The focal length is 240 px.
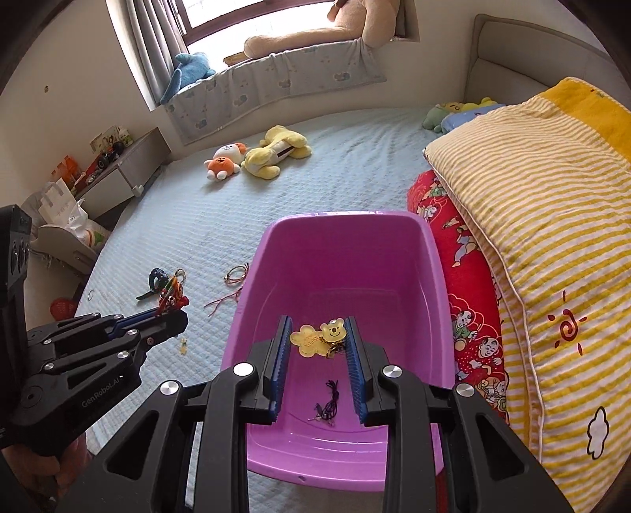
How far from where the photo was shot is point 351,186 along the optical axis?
2.249 ft

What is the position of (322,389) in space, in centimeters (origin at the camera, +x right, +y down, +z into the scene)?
(0.9, 20.9, 38.8)

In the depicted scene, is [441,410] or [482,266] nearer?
[441,410]

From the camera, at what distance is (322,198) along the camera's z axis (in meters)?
0.678

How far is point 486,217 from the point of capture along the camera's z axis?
19.4 centimetres

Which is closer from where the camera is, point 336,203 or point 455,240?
point 455,240

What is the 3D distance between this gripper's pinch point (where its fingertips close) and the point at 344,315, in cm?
34.4

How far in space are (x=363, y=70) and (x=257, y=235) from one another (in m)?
0.967

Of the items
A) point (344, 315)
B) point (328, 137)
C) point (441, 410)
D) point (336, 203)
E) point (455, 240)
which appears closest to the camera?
point (441, 410)

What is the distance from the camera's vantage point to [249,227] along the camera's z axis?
0.665m

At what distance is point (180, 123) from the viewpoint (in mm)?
1017

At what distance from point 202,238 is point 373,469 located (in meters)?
0.716

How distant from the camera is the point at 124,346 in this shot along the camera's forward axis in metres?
0.098

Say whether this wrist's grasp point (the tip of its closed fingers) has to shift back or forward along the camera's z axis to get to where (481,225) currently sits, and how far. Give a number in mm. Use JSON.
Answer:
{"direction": "forward", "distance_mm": 69}

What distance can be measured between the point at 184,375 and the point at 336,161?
0.782 metres

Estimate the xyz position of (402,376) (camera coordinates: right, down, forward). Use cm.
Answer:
(2.9, 3.7, 7.4)

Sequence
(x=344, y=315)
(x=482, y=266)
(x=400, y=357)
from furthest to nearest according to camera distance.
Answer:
(x=344, y=315), (x=400, y=357), (x=482, y=266)

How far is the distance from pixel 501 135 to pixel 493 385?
12.64 inches

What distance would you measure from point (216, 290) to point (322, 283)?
26.9 cm

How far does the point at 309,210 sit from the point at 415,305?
1.360 ft

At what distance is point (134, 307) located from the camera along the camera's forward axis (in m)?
0.587

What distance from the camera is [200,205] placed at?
31.59 inches

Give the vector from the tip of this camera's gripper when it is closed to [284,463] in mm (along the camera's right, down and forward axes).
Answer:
(-36, 170, 66)

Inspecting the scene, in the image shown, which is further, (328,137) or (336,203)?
(328,137)

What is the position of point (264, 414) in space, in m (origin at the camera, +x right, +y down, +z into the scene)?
(-0.016, 0.044, 0.064)

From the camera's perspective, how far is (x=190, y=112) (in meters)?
0.975

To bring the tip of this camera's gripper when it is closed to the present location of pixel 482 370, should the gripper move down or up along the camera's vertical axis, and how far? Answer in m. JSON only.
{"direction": "down", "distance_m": 0.064}
